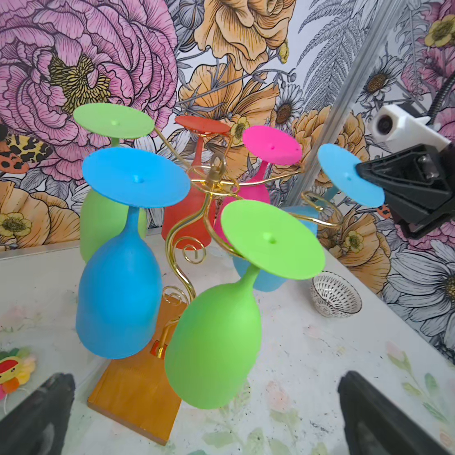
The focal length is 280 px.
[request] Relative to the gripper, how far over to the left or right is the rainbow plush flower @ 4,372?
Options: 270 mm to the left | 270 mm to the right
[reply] 270 mm to the left
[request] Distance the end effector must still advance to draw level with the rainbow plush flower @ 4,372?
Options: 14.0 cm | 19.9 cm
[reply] 19.9 cm
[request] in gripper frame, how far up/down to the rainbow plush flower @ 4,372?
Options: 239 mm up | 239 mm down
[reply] 239 mm down
